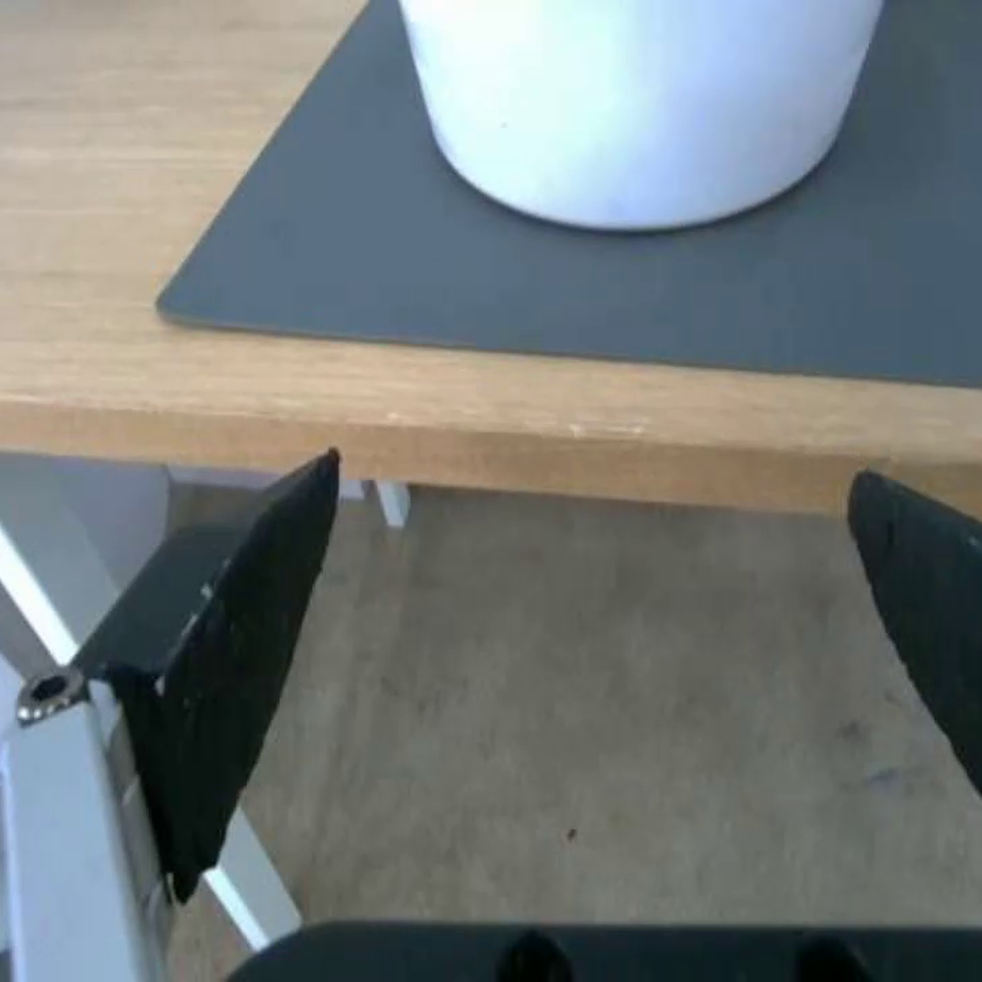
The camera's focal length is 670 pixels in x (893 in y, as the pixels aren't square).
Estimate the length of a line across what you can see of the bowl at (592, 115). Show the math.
Physical span ≈ 16.5 cm
Edges: (428, 115), (844, 115)
Span in the image = 844 - 428 = 416 px
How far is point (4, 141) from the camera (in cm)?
33.3
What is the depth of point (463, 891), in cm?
86.3
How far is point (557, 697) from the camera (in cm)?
100.2
